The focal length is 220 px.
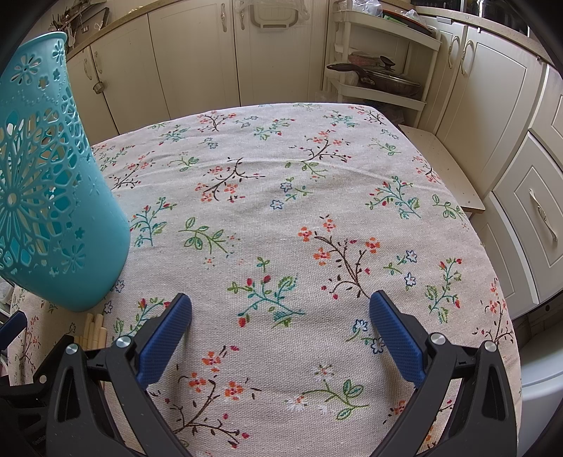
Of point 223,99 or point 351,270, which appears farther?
point 223,99

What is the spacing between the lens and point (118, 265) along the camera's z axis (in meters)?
0.120

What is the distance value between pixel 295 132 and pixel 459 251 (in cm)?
19.1

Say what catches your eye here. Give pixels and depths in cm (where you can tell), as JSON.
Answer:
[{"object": "chopsticks", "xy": [95, 330]}, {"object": "holder", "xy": [53, 197]}, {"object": "lidded pan", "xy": [391, 83], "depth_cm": 51.8}]

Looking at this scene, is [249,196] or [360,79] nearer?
[249,196]

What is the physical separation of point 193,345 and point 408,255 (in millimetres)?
144

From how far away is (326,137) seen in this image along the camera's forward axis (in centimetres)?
20.3

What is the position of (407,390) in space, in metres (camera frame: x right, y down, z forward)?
(0.068, 0.083, 0.080)

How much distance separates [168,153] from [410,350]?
0.253 meters

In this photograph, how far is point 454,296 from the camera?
10.8cm

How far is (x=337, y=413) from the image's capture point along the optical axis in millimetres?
79

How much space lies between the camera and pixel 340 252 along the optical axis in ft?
0.431

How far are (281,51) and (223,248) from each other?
0.907m

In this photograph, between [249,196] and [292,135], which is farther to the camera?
[292,135]

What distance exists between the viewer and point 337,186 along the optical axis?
16.4 cm

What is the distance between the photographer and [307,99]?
828 mm

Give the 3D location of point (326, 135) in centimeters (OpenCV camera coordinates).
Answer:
(4.7, -10.6, 20.5)

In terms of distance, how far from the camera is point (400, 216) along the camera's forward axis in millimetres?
147
